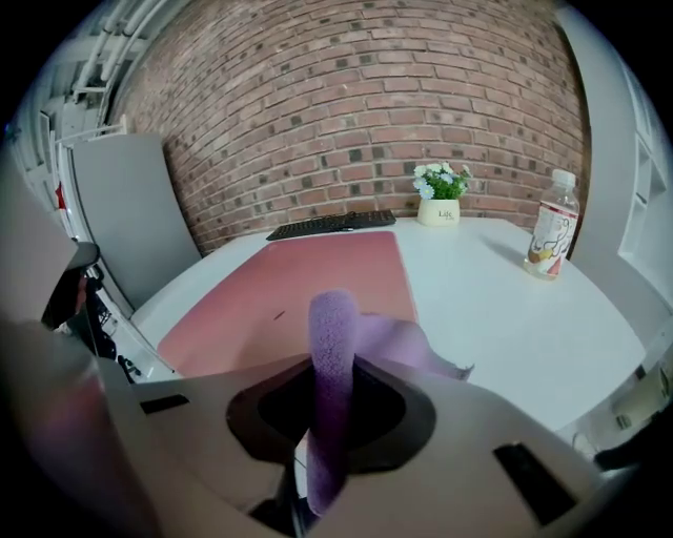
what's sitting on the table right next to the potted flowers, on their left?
a black keyboard

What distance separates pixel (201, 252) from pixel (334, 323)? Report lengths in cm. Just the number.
120.2

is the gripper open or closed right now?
it's closed around a piece of purple fabric.

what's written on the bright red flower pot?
the pot is cream, not red, and it says life

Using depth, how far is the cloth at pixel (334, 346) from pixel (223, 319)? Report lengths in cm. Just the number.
22.1

